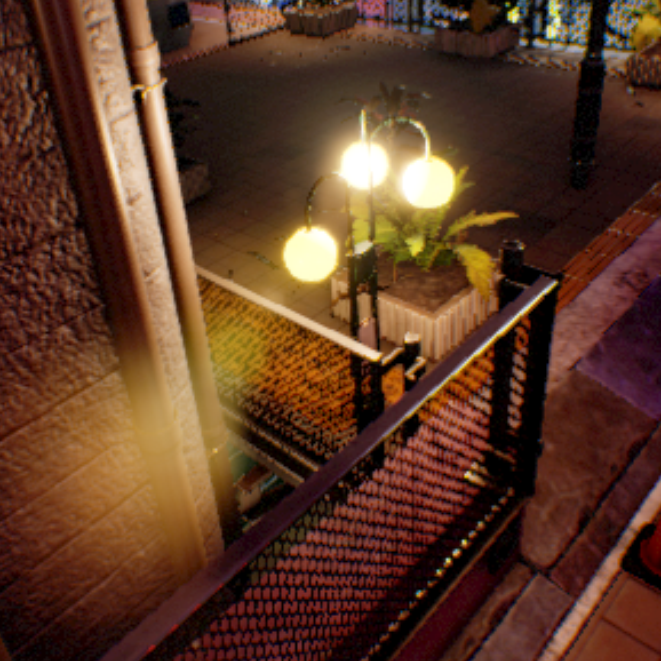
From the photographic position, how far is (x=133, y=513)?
13.3ft

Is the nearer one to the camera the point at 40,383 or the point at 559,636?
the point at 40,383

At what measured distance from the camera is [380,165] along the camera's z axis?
4.20 meters

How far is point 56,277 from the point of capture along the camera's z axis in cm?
313

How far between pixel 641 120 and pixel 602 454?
613cm

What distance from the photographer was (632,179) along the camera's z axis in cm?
815

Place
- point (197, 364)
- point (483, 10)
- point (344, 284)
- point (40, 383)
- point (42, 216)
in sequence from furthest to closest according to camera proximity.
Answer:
point (483, 10), point (344, 284), point (197, 364), point (40, 383), point (42, 216)

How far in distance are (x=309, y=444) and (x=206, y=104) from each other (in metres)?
7.65

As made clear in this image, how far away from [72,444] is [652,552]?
3.27 m

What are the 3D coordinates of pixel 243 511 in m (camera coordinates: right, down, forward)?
(-0.69, 1.37, 5.77)

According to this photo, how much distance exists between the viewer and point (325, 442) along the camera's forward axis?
4835mm

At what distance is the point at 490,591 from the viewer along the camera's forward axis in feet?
14.2

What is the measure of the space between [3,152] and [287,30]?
12.8 metres

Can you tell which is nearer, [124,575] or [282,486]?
[124,575]

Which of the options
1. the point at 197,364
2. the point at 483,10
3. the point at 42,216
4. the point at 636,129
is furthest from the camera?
the point at 483,10

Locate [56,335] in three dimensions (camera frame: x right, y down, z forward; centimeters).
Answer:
(-124, 1, 324)

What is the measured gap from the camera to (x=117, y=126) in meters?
3.11

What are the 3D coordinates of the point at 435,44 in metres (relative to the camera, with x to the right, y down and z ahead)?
(1.78, -4.96, 12.31)

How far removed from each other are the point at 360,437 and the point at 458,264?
4054 millimetres

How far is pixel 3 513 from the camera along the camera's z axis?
3.39 m

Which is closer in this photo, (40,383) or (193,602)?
(193,602)

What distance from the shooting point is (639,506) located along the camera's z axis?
482cm

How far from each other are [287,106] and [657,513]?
811 cm
